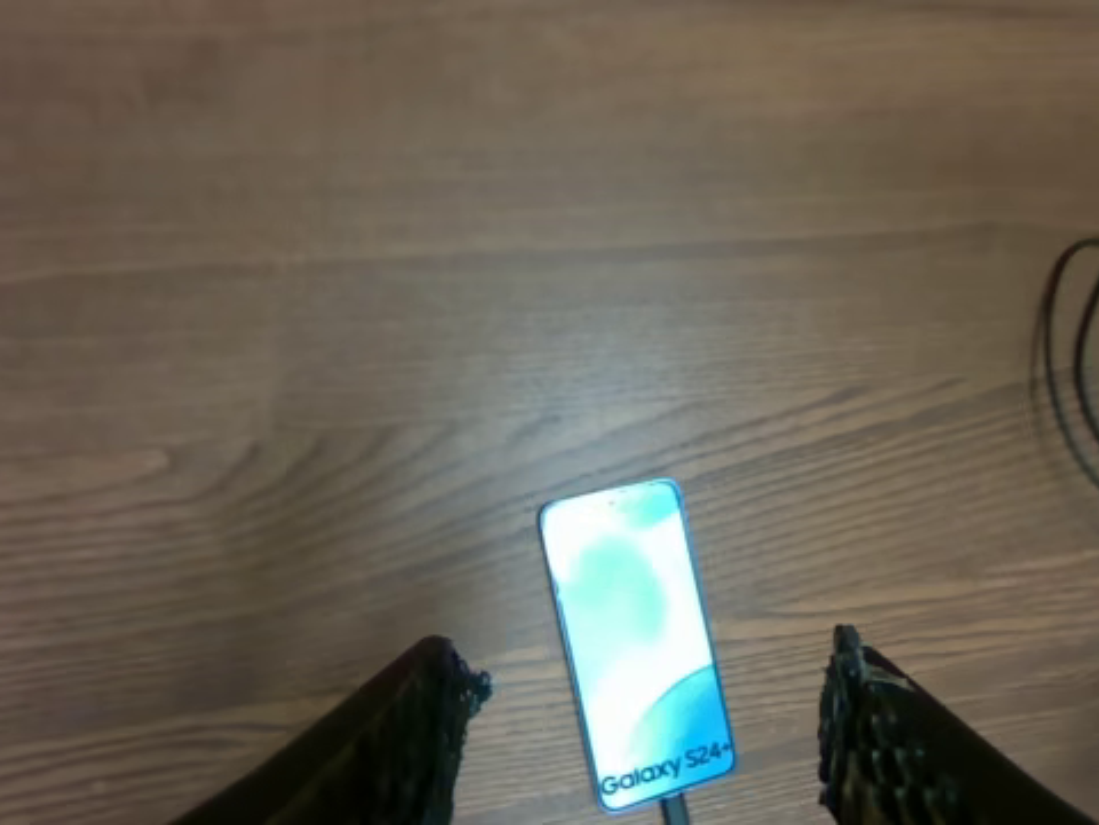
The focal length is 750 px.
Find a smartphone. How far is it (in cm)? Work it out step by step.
Pixel: (614, 530)
Opposite edges: (568, 659), (709, 629)
Apparent size = √((709 - 568)² + (659 - 629)²) = 144 px
Physical size ≈ 7.5 cm
Depth = focal length · physical size / apparent size = 750 · 7.5 / 144 = 39.1 cm
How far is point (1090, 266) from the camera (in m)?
0.506
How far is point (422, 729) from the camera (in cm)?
8.0
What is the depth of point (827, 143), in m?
0.465
